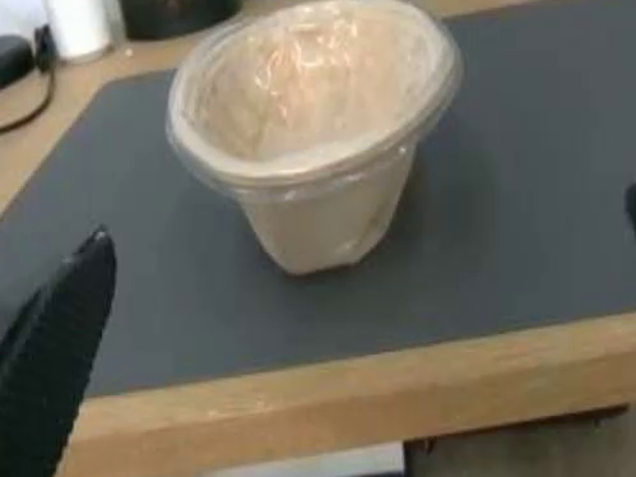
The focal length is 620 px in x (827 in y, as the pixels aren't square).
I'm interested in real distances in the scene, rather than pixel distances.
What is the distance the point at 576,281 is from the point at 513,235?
0.04m

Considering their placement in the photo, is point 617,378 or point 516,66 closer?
point 617,378

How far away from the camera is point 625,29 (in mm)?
490

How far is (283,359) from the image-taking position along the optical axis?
265 mm

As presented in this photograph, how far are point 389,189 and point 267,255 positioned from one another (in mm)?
80

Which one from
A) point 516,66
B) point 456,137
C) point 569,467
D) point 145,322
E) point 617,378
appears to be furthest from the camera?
point 569,467

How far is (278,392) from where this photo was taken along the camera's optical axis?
0.821ft

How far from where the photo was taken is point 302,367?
0.849ft

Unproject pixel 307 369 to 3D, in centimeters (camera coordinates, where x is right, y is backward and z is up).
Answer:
(-0.4, -25.8, -4.0)

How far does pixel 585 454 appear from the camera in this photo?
1.22 metres

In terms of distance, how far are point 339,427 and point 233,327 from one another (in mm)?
66

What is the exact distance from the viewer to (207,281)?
1.051ft

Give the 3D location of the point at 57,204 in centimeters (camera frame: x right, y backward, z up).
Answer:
(-17.4, -41.5, 1.7)

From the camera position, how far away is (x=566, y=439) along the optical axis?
4.120 feet

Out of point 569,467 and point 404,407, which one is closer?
point 404,407

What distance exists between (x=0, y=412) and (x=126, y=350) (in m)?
0.21

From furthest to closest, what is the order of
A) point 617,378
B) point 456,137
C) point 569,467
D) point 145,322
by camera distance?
point 569,467 > point 456,137 > point 145,322 > point 617,378

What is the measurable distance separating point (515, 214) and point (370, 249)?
0.248 feet

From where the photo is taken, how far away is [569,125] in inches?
14.95

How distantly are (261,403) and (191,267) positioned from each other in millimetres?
102

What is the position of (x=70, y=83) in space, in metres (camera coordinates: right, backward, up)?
(-0.254, -0.629, 0.119)

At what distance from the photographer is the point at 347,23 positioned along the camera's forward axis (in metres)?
0.40

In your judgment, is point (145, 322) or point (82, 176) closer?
point (145, 322)
